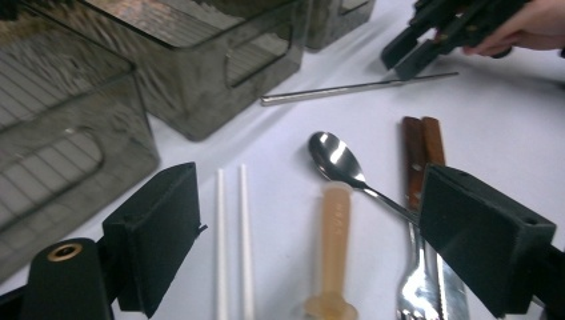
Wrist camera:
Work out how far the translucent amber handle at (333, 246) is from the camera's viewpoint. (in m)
0.163 metres

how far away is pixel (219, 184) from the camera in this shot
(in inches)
7.8 inches

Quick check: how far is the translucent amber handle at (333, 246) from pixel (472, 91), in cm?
26.4 centimetres

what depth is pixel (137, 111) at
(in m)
0.162 metres

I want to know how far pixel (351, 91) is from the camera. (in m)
0.286 metres

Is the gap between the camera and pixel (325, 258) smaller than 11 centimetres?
No

